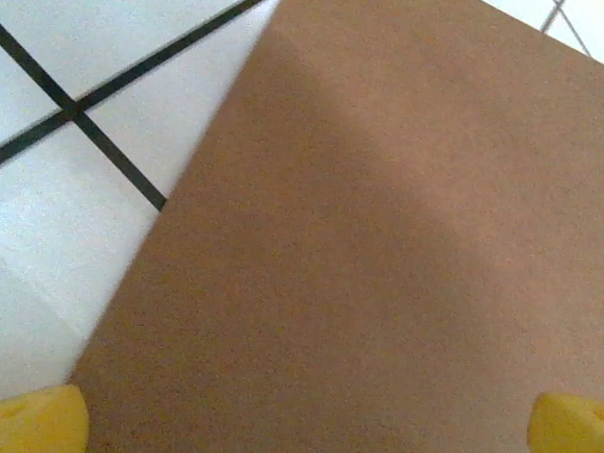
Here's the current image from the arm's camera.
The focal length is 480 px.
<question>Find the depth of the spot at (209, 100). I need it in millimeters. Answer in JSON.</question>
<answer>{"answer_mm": 138}</answer>
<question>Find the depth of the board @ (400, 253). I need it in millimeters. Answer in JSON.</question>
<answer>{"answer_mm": 159}</answer>
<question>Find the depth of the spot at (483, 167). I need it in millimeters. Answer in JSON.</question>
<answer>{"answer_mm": 193}</answer>
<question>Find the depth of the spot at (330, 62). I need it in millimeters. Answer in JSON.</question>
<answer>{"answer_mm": 168}</answer>
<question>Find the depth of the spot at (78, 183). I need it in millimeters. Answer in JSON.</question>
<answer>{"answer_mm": 111}</answer>
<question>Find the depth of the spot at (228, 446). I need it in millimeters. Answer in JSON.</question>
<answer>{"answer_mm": 112}</answer>
